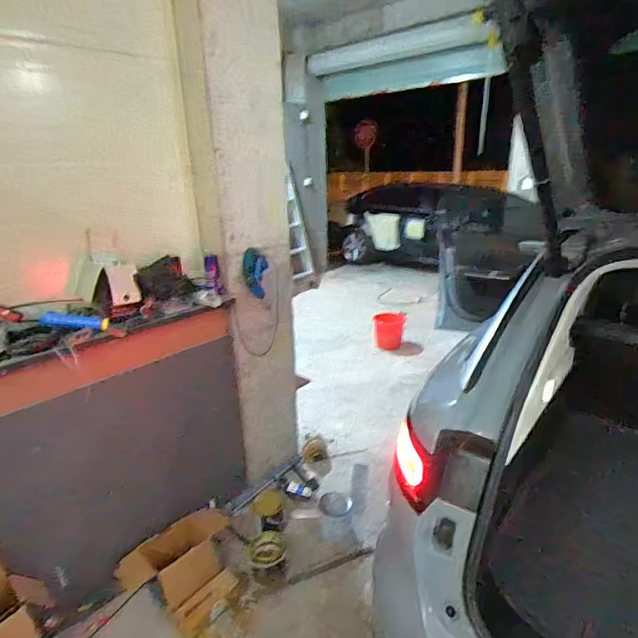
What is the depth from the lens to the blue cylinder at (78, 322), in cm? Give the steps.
Edge pixels: (39, 317), (109, 325)
Real size across the view ≈ 26.0 cm
Apparent size = √((109 − 39)² + (325 − 317)²) = 70 px
Focal length ≈ 430 px
Distance from the camera = focal length × real size ÷ apparent size = 430 × 26.0 ÷ 70 = 159.7 cm
